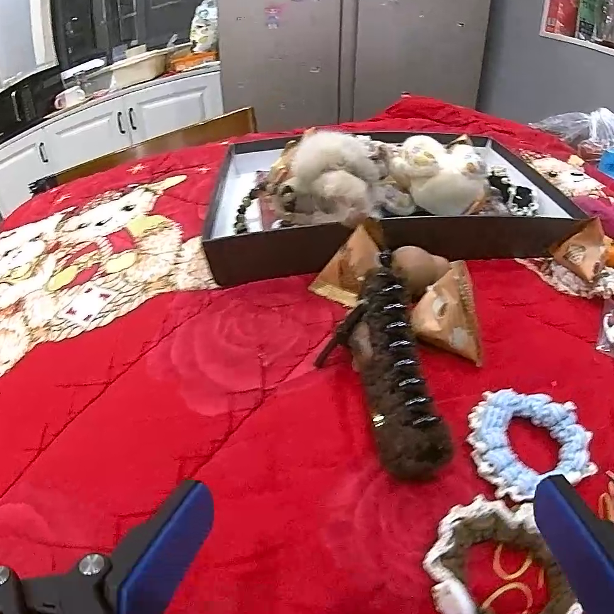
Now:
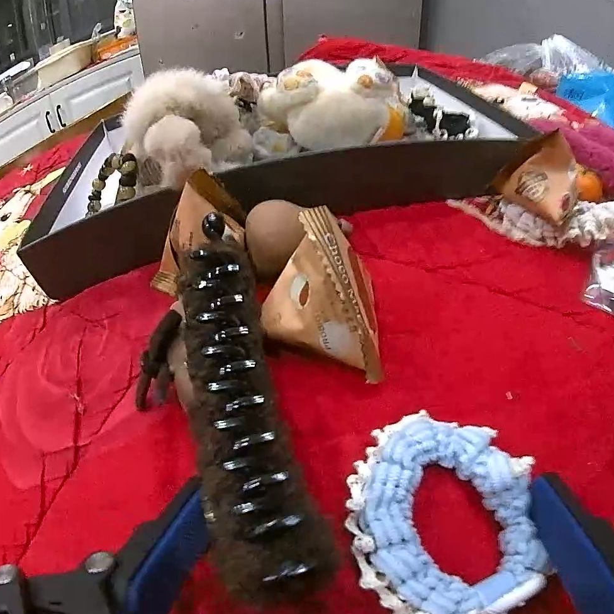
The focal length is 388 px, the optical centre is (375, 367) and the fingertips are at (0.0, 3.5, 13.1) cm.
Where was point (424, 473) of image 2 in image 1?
[513, 416]
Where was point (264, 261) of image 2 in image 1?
[408, 285]
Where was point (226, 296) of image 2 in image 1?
[398, 303]
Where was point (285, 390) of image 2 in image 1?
[423, 366]
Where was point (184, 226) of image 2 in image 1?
[355, 253]
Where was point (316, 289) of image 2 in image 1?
[452, 308]
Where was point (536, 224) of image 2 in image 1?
[575, 281]
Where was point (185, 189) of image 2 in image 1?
[358, 228]
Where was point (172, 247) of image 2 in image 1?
[340, 266]
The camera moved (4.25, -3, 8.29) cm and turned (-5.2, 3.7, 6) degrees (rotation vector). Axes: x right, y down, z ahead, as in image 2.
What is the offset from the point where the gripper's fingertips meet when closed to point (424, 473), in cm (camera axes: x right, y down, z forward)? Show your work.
Match in image 1: (513, 416)
Lens distortion: small
Without the rotation = (513, 416) rotated by (5.2, -3.7, -6) degrees = (487, 367)
Disparity in y = 367 - 473 = -106 px
Pixels from centre = 367 - 367 = 0 px
Depth = (focal length × move down - pixels from centre × move ahead) / disparity = (388 × (-3) - 0 × 8.29) / (-106) = (-1164 - 0) / (-106) = -1164 / (-106) = 11.0 cm
Right of the camera = (x - centre x) × depth / focal length = (424 - 375) × 11.0 / 388 = 1.4 cm
Down from the camera = (y - centre y) × depth / focal length = (473 - 367) × 11.0 / 388 = 3.0 cm
From the fingertips = (right, down, depth) - fingertips = (1.4, 3.0, 11.0) - (0.0, 3.5, 13.1) = (1.4, -0.5, -2.1) cm
Between the fingers? yes
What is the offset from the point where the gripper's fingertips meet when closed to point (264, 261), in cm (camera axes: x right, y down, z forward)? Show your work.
Match in image 1: (408, 285)
Lens distortion: small
Without the rotation = (408, 285) rotated by (5.2, -3.7, -6) degrees = (373, 246)
Disparity in x = 373 - 264 = 109 px
Pixels from centre = 373 - 375 = -2 px
Depth = (focal length × move right - pixels from centre × move ahead) / disparity = (388 × 4.25 - (-2) × 8.29) / 109 = (1649 - (-16.58)) / 109 = 1665.58 / 109 = 15.3 cm
Right of the camera ≈ -4.6 cm
Down from the camera ≈ -4.4 cm
From the fingertips = (right, down, depth) - fingertips = (-4.6, -4.4, 15.3) - (0.0, 3.5, 13.1) = (-4.6, -7.9, 2.2) cm
Between the fingers? no
